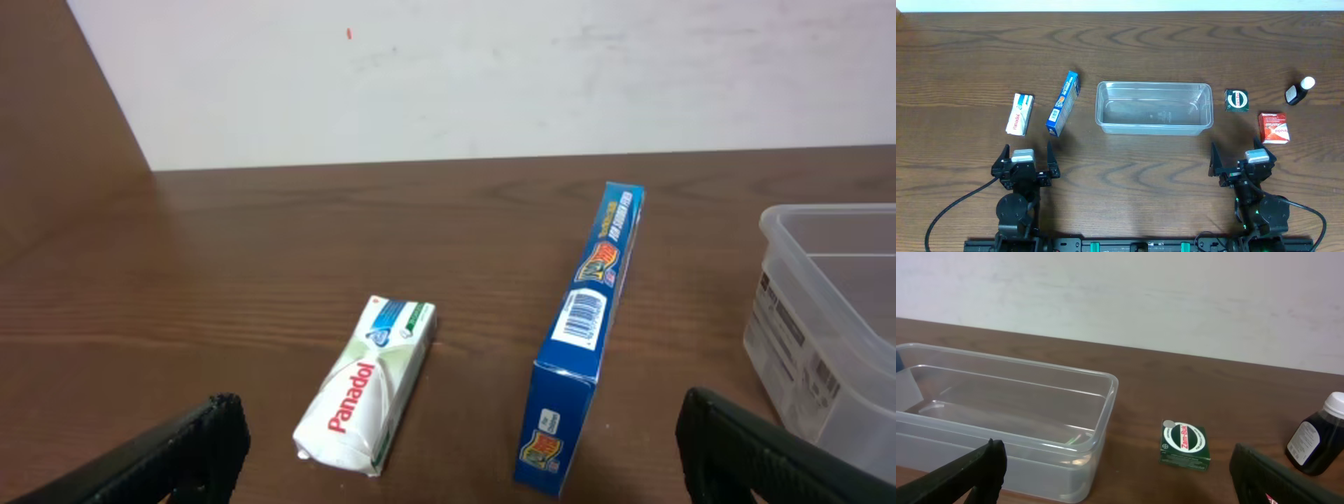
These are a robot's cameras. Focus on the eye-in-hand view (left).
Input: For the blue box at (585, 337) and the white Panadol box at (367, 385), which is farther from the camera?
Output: My answer is the white Panadol box.
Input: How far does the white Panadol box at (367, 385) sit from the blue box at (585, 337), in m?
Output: Around 0.143 m.
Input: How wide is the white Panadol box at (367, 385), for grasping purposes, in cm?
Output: I'd put it at 5.2 cm.
